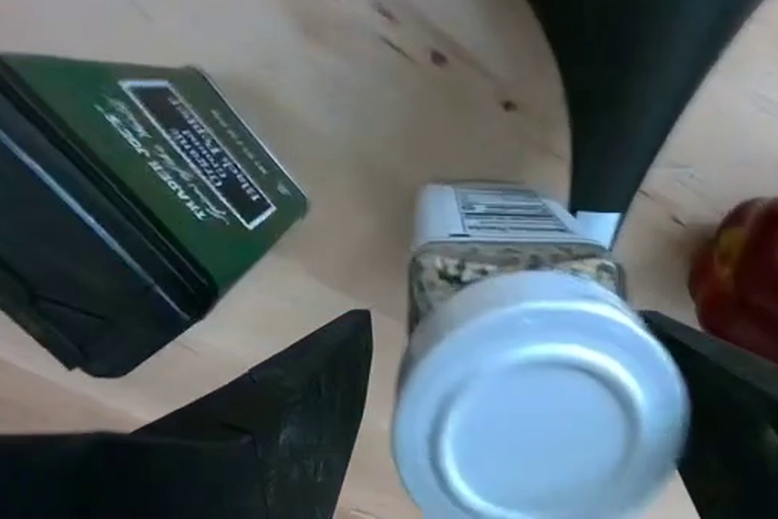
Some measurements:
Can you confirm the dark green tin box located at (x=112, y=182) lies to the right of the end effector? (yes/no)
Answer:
no
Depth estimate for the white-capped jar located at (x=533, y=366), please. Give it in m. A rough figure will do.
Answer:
0.07
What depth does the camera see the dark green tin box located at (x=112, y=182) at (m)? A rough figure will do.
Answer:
0.09
